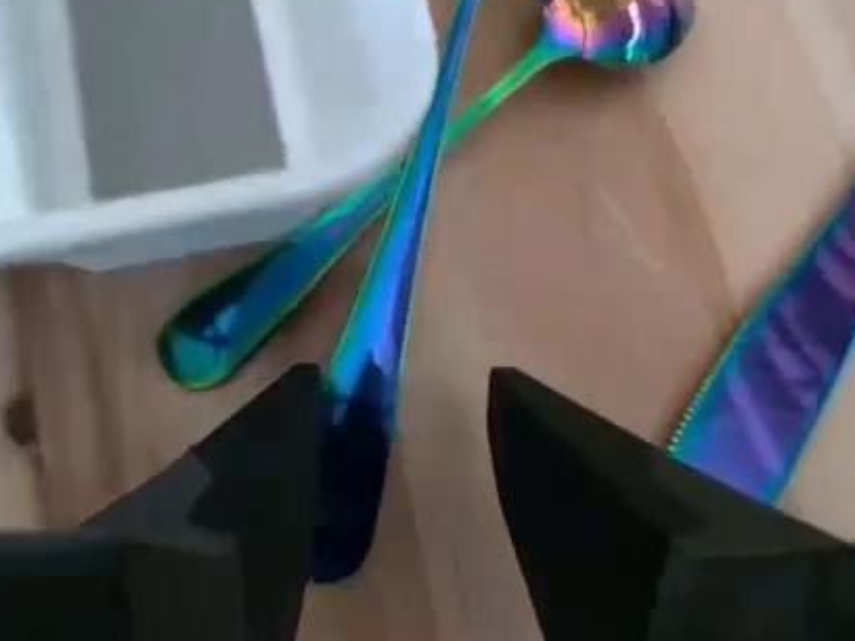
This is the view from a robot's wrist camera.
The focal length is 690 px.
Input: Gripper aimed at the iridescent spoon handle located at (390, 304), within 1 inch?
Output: Yes
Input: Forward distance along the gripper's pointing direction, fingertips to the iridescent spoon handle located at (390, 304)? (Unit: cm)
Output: 1.2 centimeters
